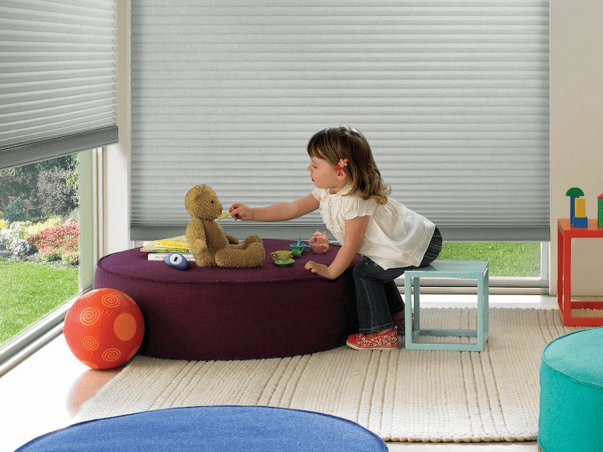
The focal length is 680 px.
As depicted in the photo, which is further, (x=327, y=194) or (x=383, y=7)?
(x=383, y=7)

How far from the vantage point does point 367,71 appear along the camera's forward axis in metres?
3.48

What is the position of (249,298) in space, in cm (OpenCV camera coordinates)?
(-18, 26, 242)

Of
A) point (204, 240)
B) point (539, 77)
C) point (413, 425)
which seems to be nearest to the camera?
point (413, 425)

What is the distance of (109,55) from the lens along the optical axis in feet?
11.2

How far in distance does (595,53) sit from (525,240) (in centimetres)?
98

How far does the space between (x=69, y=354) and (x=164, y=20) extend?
1815mm

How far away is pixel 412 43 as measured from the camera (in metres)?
3.47

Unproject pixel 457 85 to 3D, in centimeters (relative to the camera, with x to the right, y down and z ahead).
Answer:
(79, -71, 347)

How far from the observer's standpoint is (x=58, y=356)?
260 centimetres

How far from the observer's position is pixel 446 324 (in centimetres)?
297

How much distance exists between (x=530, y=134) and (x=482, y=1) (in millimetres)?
714

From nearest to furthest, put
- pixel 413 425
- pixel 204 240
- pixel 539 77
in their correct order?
pixel 413 425 → pixel 204 240 → pixel 539 77

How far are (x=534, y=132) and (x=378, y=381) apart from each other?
5.96 ft

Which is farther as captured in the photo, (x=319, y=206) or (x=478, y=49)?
(x=478, y=49)

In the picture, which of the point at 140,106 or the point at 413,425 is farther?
the point at 140,106

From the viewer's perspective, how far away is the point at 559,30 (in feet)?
11.0

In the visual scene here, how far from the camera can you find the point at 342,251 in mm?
2565

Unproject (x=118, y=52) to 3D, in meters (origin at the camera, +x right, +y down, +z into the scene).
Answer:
(-0.95, -0.90, 3.49)

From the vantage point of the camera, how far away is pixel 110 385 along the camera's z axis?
7.35 ft

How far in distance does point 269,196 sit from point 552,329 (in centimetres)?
153

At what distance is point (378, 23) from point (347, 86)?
35cm

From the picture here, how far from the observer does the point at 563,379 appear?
1612mm
